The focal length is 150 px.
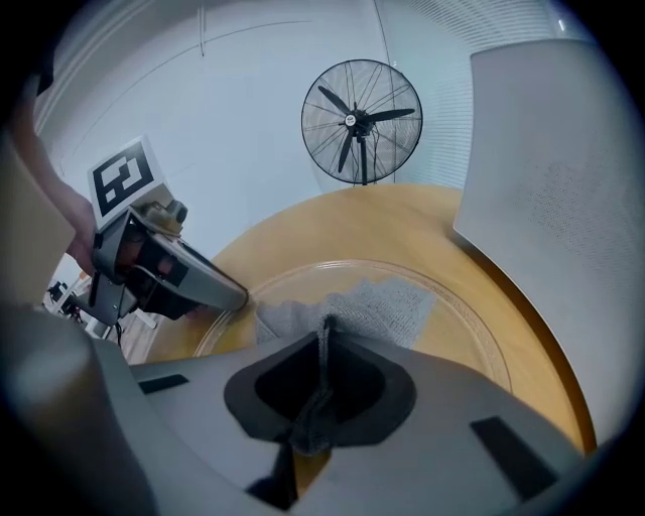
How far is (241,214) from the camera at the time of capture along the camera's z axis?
1.233 meters

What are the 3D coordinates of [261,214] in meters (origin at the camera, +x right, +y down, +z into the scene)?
(-0.561, -0.389, 1.282)

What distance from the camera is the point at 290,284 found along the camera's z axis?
0.553 feet

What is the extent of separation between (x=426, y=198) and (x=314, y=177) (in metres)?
1.048

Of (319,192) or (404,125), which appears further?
(319,192)

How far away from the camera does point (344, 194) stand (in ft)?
1.474

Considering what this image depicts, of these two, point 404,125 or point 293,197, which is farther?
point 293,197

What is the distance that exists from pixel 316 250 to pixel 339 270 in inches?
2.51

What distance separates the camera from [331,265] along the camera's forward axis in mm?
183

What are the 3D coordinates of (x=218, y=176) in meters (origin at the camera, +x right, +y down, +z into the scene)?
(-0.865, -0.659, 1.011)

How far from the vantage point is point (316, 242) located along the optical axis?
0.245 meters

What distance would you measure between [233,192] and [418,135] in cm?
136.9

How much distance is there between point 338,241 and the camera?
0.239 metres

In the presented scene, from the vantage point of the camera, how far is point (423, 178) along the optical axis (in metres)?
0.864

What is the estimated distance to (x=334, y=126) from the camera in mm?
786

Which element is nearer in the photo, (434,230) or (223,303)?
(223,303)

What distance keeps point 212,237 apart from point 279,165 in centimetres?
91.3

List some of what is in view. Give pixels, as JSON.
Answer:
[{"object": "cloth", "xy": [388, 303]}, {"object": "plate", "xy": [474, 328]}]
